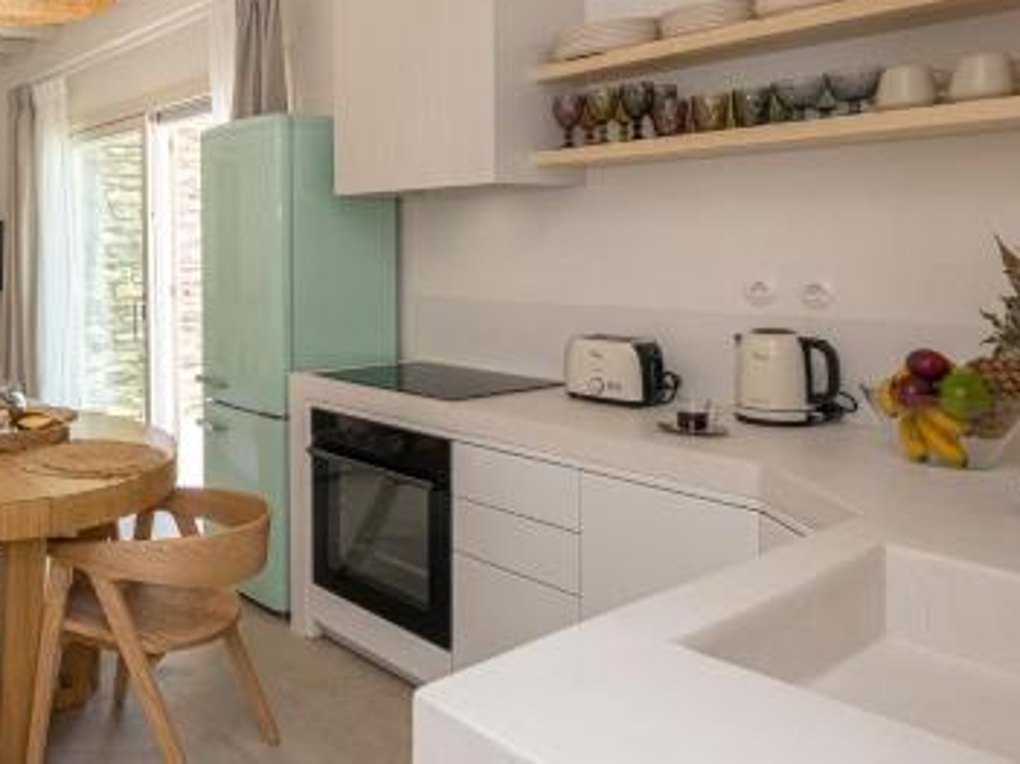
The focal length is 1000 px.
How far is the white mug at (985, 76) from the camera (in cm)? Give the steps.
Edge pixels: (949, 79), (1016, 72)
True size ≈ 12.3 cm
Size in pixels = √((1016 − 949)² + (79 − 72)²) = 67 px
Distance from the camera = focal length × true size ÷ size in pixels = 1000 × 12.3 ÷ 67 = 183.6 cm
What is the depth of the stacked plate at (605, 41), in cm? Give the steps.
Edge pixels: (553, 47), (658, 22)
True size ≈ 27.7 cm
Size in pixels = √((658 − 553)² + (47 − 22)²) = 108 px
Distance from the camera = focal length × true size ÷ size in pixels = 1000 × 27.7 ÷ 108 = 256.5 cm
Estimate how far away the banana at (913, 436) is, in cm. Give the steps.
Edge pixels: (905, 413), (924, 461)
True size ≈ 9.8 cm
Size in pixels = √((924 − 905)² + (461 − 413)²) = 52 px
Distance from the camera = focal length × true size ÷ size in pixels = 1000 × 9.8 ÷ 52 = 188.5 cm
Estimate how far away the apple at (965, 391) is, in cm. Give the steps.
Edge pixels: (947, 375), (984, 413)
True size ≈ 9.3 cm
Size in pixels = √((984 − 947)² + (413 − 375)²) = 53 px
Distance from the camera = focal length × true size ÷ size in pixels = 1000 × 9.3 ÷ 53 = 175.5 cm
